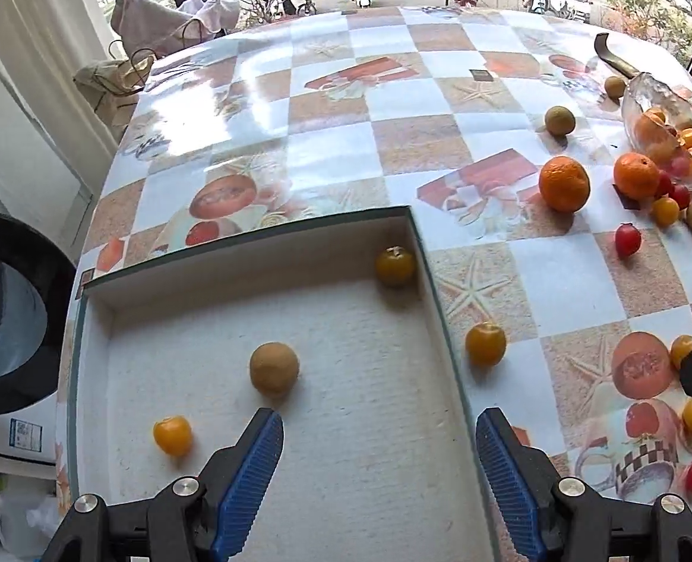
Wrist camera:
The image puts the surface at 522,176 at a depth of 0.231 m.
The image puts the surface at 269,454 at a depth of 0.101 m.
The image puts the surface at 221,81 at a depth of 0.342 m.
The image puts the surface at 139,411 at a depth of 0.182 m.
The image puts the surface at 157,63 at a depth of 0.391 m.
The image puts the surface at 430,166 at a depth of 0.242 m.
